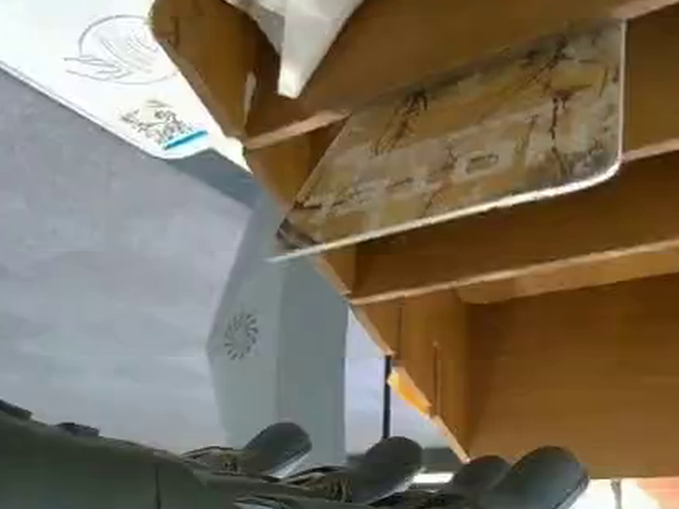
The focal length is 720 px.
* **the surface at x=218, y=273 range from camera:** 241.5 cm
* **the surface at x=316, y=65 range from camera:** 14.9 cm
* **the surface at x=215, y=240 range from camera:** 217.6 cm
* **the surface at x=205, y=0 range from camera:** 15.3 cm
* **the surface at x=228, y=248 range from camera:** 222.6 cm
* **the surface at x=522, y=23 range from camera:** 12.6 cm
